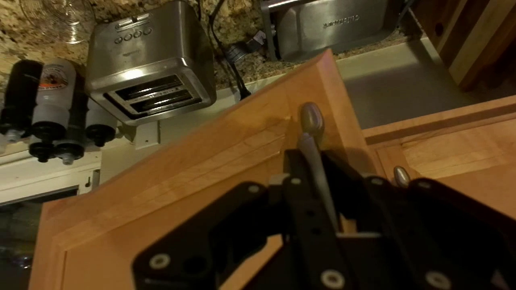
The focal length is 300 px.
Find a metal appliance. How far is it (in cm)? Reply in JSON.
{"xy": [151, 75], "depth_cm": 61.8}
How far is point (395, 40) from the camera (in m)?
0.773
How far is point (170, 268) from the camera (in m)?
0.080
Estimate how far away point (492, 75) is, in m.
0.574
